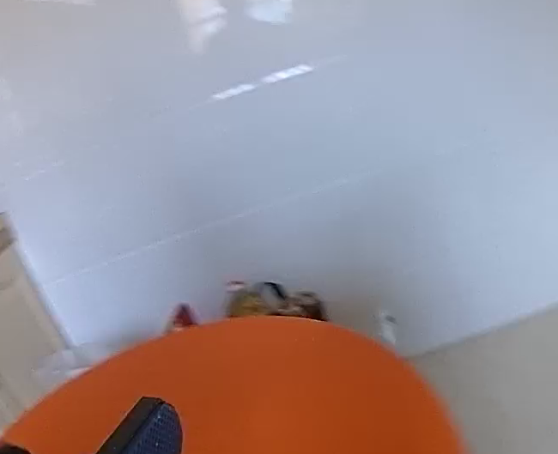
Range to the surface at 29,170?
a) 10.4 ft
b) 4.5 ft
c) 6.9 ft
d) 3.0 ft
b)

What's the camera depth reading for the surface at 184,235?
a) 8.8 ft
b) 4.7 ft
b)

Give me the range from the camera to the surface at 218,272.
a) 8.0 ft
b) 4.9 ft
b)

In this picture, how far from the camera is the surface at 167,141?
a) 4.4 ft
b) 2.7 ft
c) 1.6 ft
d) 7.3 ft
a)

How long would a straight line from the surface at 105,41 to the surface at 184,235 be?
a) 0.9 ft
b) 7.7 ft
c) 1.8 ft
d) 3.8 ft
c)

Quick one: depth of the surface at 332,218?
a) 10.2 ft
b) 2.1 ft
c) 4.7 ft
c)

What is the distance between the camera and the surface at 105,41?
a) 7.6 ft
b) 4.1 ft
b)

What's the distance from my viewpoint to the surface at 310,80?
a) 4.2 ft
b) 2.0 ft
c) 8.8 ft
a)

